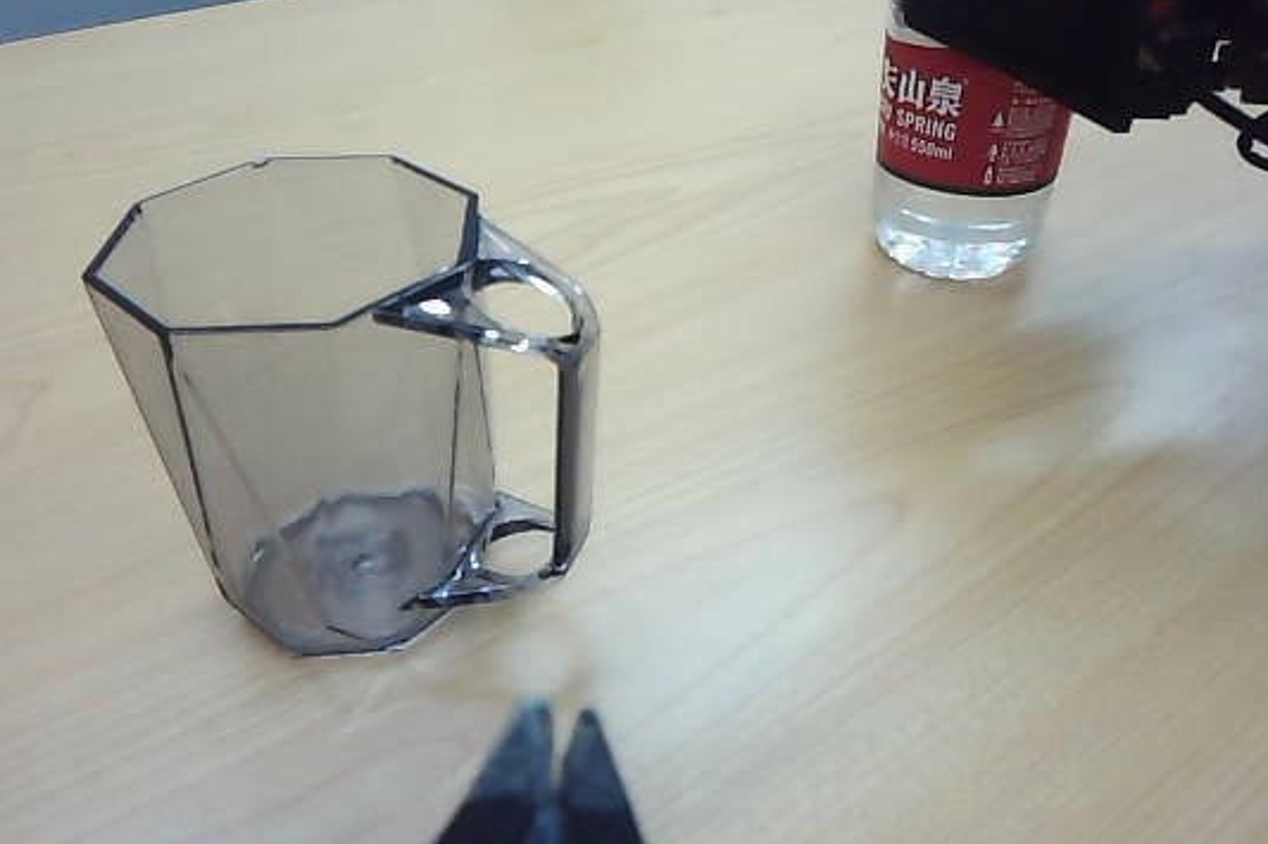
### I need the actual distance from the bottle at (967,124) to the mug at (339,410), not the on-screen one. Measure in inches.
9.6

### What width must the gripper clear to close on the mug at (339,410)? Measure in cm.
9.8

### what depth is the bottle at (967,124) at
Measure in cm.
37.3

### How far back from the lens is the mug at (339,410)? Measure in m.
0.223

